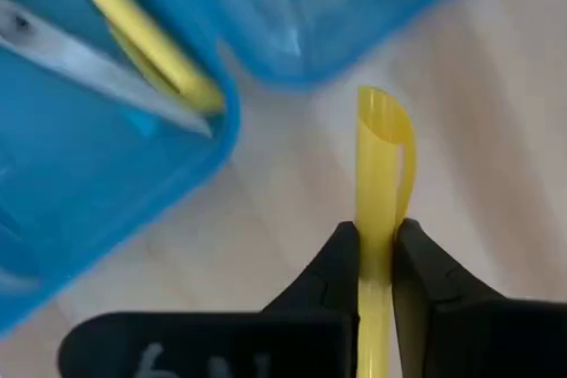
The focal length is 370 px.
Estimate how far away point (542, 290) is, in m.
0.179
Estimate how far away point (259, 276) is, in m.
0.169
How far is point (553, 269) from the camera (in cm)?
17.9
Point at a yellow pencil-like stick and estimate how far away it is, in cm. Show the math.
Pixel: (197, 89)
Endpoints: (135, 47), (156, 26)
Size in the image = sqrt((156 - 135)^2 + (47 - 26)^2) = 30 px
Physical size ≈ 1.1 cm
Depth = focal length * physical size / size in the image = 370 * 1.1 / 30 = 13.6 cm
